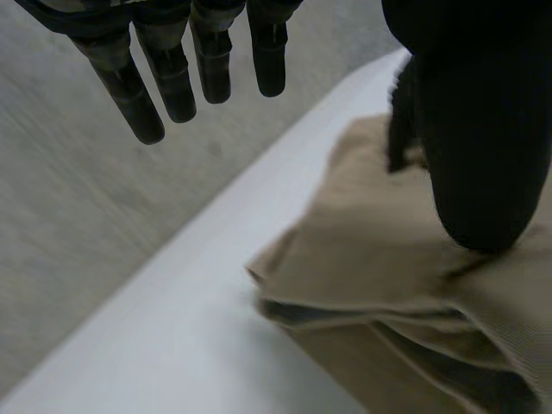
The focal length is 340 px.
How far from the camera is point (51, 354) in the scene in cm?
49.6

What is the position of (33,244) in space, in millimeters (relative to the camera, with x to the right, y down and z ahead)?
(-357, 51, 491)

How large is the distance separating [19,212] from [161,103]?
278mm

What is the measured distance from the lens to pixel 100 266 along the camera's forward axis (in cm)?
54.0

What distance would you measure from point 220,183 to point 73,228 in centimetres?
26.0

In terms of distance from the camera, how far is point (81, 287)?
0.524 meters

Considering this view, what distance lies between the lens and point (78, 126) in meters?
0.527

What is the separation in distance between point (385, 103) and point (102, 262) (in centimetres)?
50.9

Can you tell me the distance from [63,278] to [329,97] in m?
0.634

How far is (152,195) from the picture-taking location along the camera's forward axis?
588 mm

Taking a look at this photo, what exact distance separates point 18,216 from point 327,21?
30.15 inches

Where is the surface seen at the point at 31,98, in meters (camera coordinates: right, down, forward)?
(-0.361, -0.164, 0.494)

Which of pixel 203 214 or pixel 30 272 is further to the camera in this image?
pixel 203 214

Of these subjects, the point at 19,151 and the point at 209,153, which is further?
the point at 209,153

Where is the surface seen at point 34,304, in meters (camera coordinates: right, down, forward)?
(-0.354, 0.138, 0.490)

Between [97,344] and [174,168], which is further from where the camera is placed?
[174,168]

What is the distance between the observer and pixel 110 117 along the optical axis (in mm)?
553

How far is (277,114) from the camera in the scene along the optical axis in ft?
2.429

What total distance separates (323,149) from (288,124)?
0.904ft

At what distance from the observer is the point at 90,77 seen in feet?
1.762

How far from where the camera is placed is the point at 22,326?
482 mm
